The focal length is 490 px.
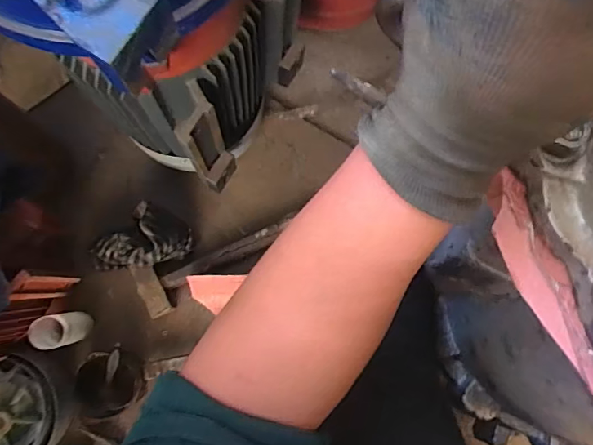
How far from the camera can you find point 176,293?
2.721 feet

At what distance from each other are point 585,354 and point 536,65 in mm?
207

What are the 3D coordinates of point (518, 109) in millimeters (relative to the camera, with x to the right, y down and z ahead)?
(80, -41, 177)

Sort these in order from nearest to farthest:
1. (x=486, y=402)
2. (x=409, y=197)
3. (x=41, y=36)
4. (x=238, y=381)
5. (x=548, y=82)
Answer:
1. (x=548, y=82)
2. (x=409, y=197)
3. (x=238, y=381)
4. (x=41, y=36)
5. (x=486, y=402)

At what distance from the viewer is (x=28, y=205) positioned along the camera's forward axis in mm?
629

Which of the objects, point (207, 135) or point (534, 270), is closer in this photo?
point (534, 270)

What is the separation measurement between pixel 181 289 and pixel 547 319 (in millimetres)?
640

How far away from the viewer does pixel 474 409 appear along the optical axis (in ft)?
1.86

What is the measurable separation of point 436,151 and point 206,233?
2.204ft

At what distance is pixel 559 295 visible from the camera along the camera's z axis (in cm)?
29.6

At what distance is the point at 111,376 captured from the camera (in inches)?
30.66

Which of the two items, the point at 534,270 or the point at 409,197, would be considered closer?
the point at 409,197

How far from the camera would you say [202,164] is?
63.6 centimetres

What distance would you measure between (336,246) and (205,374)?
123 millimetres

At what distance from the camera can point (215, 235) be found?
86.4cm

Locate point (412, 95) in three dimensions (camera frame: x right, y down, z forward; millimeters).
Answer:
(51, -56, 216)

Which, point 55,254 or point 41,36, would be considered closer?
point 41,36

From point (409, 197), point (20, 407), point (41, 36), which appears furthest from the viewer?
point (20, 407)

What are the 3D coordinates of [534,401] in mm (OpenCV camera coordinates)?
(226, 170, 462)

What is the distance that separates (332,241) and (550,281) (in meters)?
0.14

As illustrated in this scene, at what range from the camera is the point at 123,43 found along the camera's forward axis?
0.29 m

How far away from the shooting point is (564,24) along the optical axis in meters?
0.15

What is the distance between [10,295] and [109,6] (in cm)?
41.1
